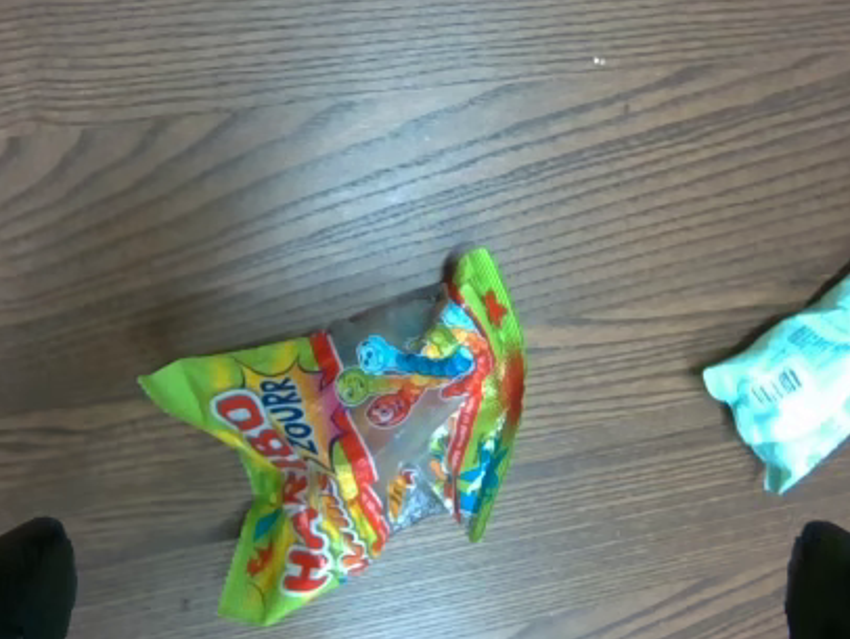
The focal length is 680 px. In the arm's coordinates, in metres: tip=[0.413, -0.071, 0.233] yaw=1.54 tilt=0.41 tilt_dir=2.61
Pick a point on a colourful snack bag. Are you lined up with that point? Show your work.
Colourful snack bag: at (365, 411)
Spot straight below the gripper: (325, 349)
Error right in the picture ≈ 0.016 m
Error up in the picture ≈ -0.025 m
Picture right, in the arm's axes = (cos(yaw), sin(yaw)) = (cos(1.54), sin(1.54)) = (0.031, 1.000)
Picture up, in the arm's axes = (-sin(yaw), cos(yaw)) = (-1.000, 0.031)
Move = error right * picture right + error up * picture up = 0.016 * (0.031, 1.000) + (-0.025) * (-1.000, 0.031) = (0.025, 0.015) m
New position = tip + move = (0.413, -0.071) + (0.025, 0.015) = (0.438, -0.056) m
Distance to move = sqrt(0.025^2 + 0.015^2) = 0.029 m
Lined up (within 0.02 m)? 0.029 >= 0.02, so no
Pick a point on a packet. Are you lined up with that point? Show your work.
Packet: at (811, 382)
Spot straight below the gripper: (325, 349)
Error right in the picture ≈ 0.254 m
Error up in the picture ≈ -0.023 m
Picture right, in the arm's axes = (cos(yaw), sin(yaw)) = (cos(1.54), sin(1.54)) = (0.031, 1.000)
Picture up, in the arm's axes = (-sin(yaw), cos(yaw)) = (-1.000, 0.031)
Move = error right * picture right + error up * picture up = 0.254 * (0.031, 1.000) + (-0.023) * (-1.000, 0.031) = (0.031, 0.253) m
New position = tip + move = (0.413, -0.071) + (0.031, 0.253) = (0.444, 0.182) m
Distance to move = sqrt(0.031^2 + 0.253^2) = 0.255 m
Lined up (within 0.02 m)? 0.255 >= 0.02, so no
